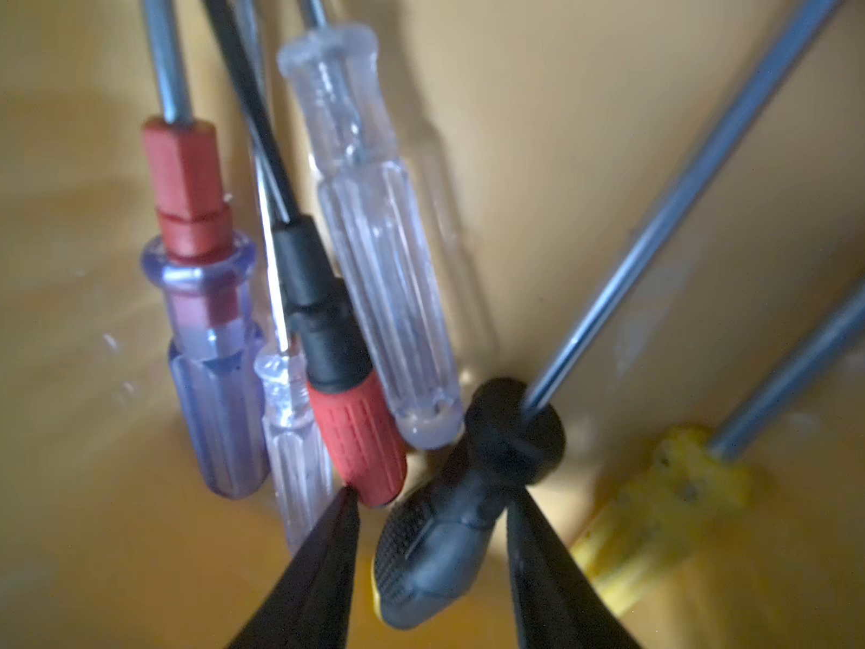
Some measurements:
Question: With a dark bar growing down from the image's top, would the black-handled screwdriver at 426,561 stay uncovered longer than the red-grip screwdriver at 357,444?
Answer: yes

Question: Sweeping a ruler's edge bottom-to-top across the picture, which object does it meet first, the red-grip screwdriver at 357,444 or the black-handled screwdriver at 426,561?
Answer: the black-handled screwdriver

